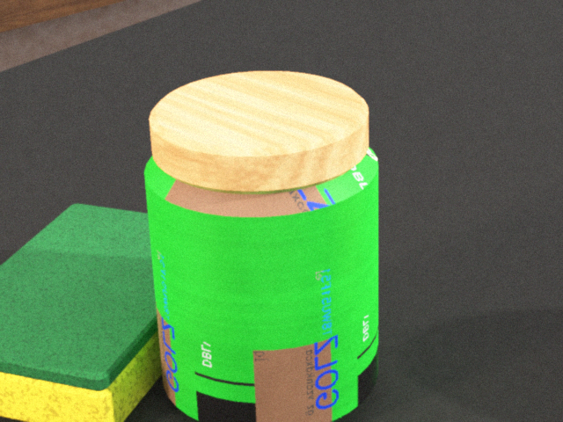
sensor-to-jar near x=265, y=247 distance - 37.5 centimeters.
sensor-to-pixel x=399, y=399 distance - 43.0 centimeters.
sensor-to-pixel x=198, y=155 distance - 37.0 centimeters.
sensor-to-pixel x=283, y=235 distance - 37.4 centimeters.
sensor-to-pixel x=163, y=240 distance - 39.2 centimeters.
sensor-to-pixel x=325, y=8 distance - 82.9 centimeters.
